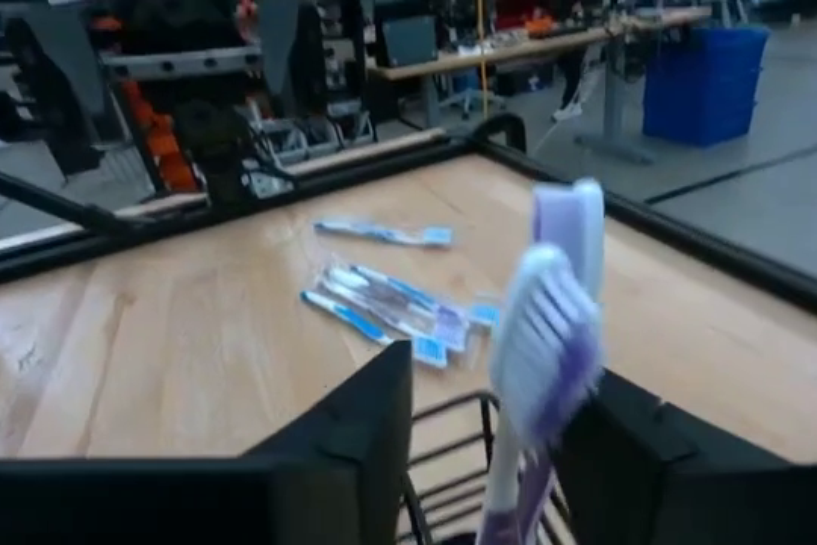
Prompt: the depth at the toothbrush @ (x=542, y=364)? Report lengths in inches. Just the number.
Response: 3.0

Prompt: Sideways distance, fingertips to the toothbrush @ (x=542, y=364)? Report lengths in inches. Just the number. Positive means right.
Response: 0.3

